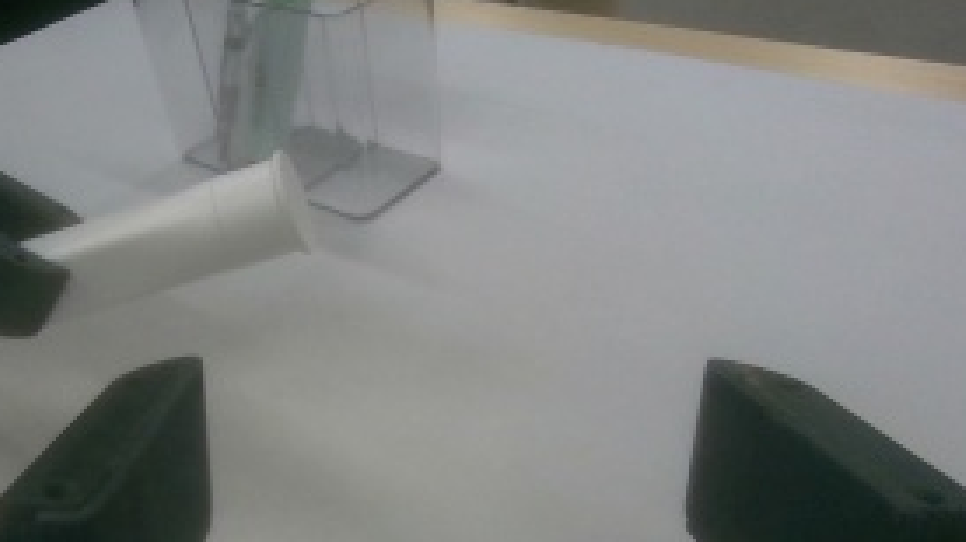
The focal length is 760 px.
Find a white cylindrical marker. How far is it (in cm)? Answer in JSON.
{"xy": [236, 222], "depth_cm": 19.1}
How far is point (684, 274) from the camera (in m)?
0.277
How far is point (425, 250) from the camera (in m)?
0.306
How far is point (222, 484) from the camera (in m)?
0.227
